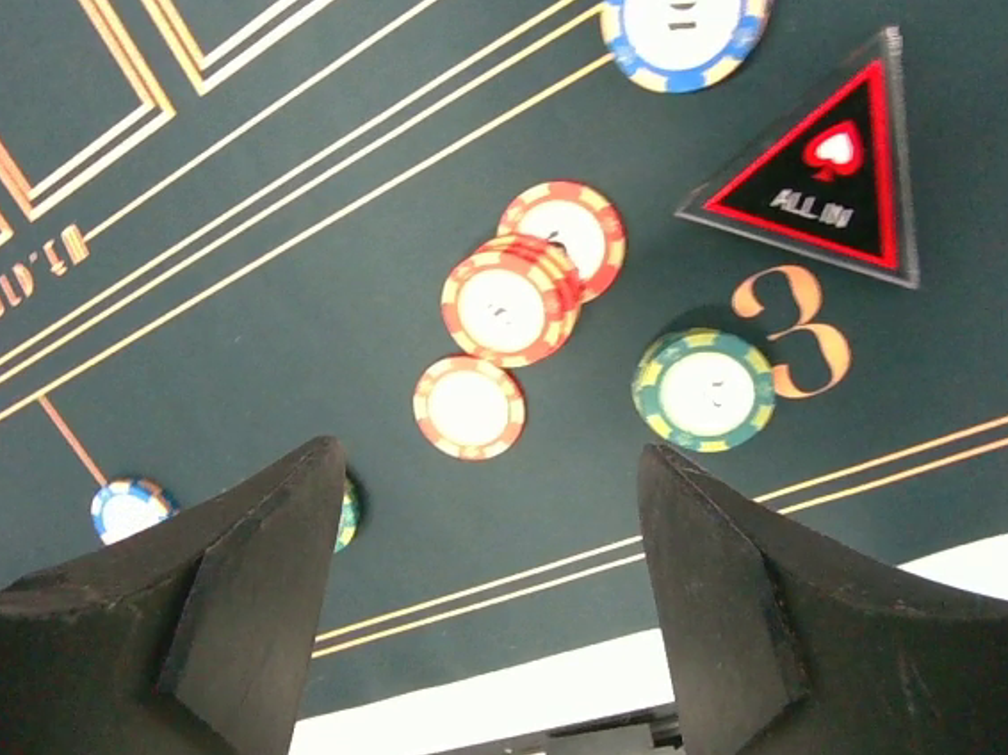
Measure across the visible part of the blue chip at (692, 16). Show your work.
Physical span ≈ 4.1 cm
Edge pixels: (602, 16), (768, 16)
Span in the image = 768 − 602 = 166 px
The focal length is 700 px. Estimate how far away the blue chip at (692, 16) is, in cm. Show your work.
Distance from the camera = focal length × physical span / span in the image = 700 × 4.1 / 166 = 17.3 cm
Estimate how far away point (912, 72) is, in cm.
18.5
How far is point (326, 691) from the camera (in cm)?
32.1
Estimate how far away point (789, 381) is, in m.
0.22
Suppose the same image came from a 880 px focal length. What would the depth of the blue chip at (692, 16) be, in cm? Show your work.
Distance from the camera = focal length × physical span / span in the image = 880 × 4.1 / 166 = 21.7 cm
